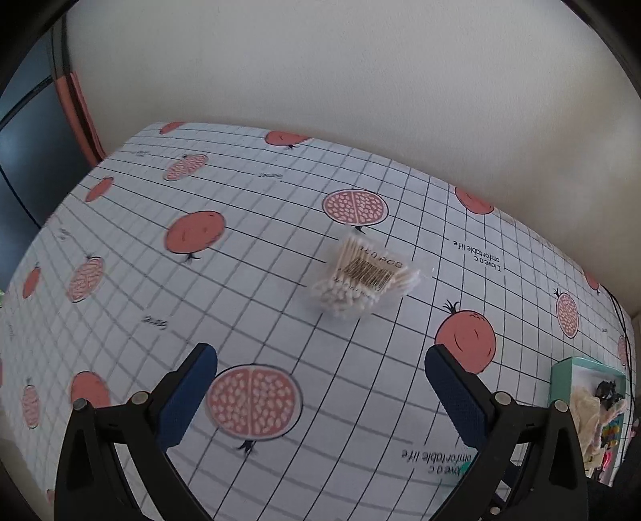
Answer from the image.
Q: Can you tell how far the spot at <412, 379> is from the camera? Measure in cm.
A: 16.8 centimetres.
Q: What is the direct line distance between the spot at <289, 205> and the spot at <433, 393>? Measure in cm.
A: 22.5 centimetres.
Q: Is the spot at <289, 205> nearer than 10 centimetres to the camera or not? (yes/no)
A: No.
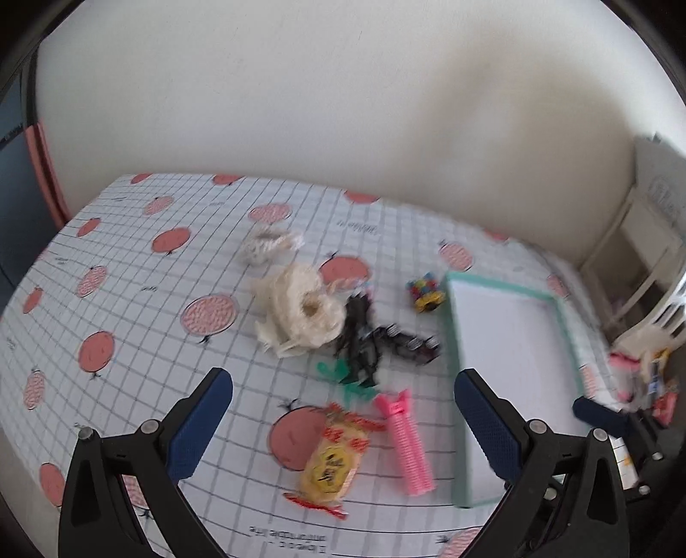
Q: Can you tell how far the spot at <422, 228> is from the camera? Measure in cm.
A: 44.8 centimetres.
Q: What is the direct line distance between the spot at <195, 458> and the spot at <338, 370>? Measure in cm.
A: 20.3 centimetres.
Q: Is the spot at <231, 245> nearer than 16 centimetres to the camera or not? (yes/no)
A: No.
